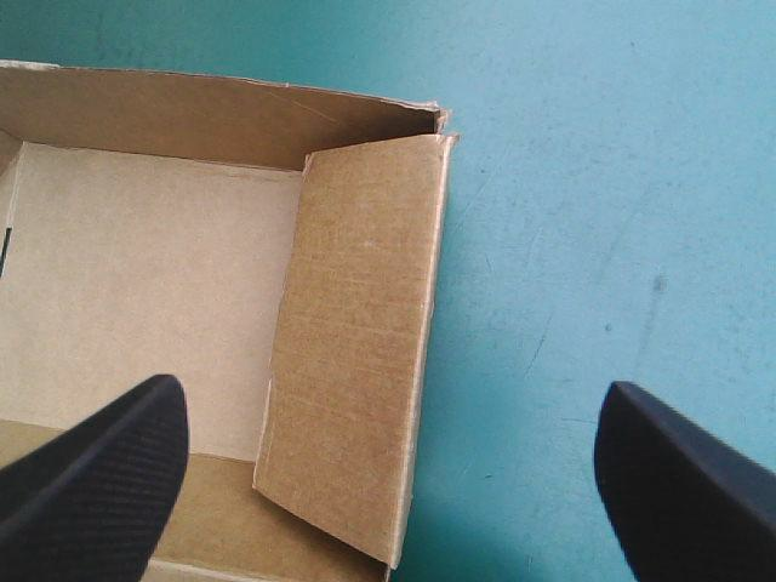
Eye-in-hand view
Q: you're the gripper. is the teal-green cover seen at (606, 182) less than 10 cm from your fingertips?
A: no
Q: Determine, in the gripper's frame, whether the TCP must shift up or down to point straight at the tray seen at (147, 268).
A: down
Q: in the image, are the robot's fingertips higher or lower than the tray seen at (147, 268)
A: lower
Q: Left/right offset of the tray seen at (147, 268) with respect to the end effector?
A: left: 15 cm
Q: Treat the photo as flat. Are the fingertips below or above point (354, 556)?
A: above
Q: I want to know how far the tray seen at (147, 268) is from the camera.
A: 37 cm
